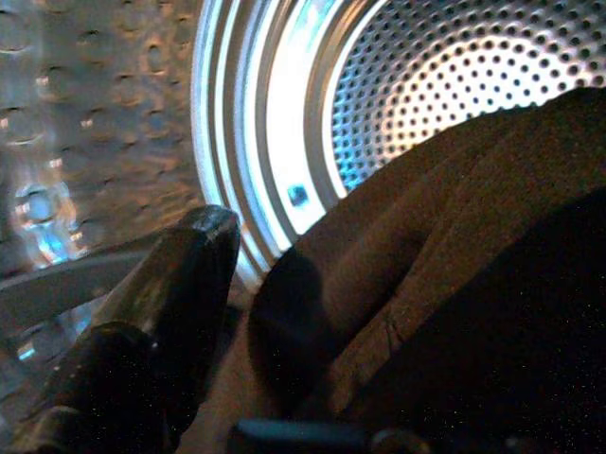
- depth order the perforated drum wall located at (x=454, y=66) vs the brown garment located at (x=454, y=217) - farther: the perforated drum wall
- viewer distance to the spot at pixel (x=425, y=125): 17 inches
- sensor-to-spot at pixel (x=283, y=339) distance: 4 inches
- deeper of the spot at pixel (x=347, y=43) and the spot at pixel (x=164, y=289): the spot at pixel (x=347, y=43)
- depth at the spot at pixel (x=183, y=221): 3 inches
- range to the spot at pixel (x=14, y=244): 12 inches
